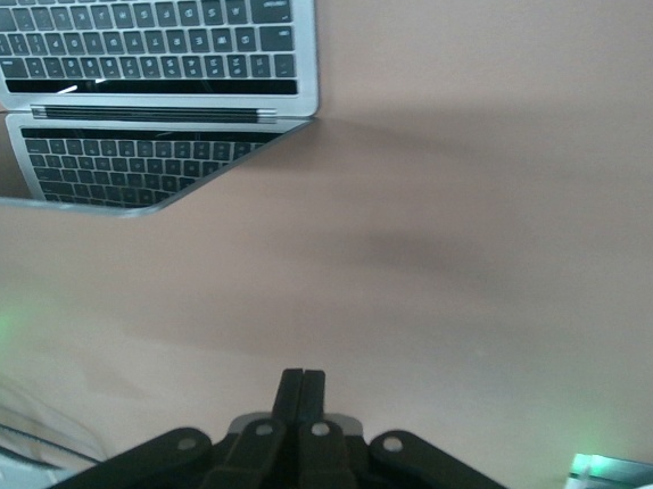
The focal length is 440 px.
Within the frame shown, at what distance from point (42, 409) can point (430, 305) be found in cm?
60.6

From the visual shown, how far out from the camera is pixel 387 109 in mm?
319

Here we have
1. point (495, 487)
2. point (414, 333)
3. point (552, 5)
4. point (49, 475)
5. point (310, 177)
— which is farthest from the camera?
point (49, 475)

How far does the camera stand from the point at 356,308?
0.41 metres

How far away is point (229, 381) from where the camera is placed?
51.2 centimetres

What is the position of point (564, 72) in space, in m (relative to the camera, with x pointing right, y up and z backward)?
(0.154, 0.112, -0.278)

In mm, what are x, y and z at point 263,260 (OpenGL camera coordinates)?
(-59, -15, -415)

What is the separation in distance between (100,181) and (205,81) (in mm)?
174

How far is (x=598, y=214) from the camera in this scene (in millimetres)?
315

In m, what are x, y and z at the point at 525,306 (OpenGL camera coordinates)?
(0.167, -0.052, -0.366)

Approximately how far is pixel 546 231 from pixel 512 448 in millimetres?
249

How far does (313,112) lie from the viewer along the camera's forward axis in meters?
0.33

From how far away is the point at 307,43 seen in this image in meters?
0.30

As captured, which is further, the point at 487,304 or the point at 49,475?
the point at 49,475

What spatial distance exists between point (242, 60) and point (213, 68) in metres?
0.03

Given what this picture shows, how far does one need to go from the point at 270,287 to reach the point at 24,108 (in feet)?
0.90

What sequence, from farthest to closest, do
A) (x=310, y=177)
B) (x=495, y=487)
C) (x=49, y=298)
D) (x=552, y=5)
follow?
(x=49, y=298)
(x=310, y=177)
(x=552, y=5)
(x=495, y=487)

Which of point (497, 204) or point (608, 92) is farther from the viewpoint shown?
point (497, 204)

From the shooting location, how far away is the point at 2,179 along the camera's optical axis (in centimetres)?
20.8

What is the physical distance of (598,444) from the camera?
0.42 meters

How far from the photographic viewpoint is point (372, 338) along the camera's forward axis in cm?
42.5

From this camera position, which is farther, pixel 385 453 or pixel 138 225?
pixel 138 225

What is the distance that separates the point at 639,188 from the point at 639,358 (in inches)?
6.11
